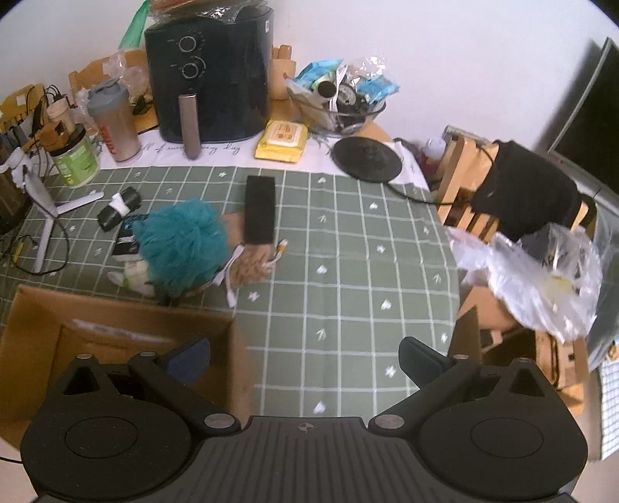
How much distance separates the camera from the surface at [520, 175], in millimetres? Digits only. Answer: 459
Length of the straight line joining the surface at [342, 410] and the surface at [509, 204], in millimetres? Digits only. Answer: 539
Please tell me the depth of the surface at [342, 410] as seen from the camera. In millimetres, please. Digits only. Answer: 337
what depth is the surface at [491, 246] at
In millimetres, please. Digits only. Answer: 506
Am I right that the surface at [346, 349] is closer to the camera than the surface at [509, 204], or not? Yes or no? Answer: yes
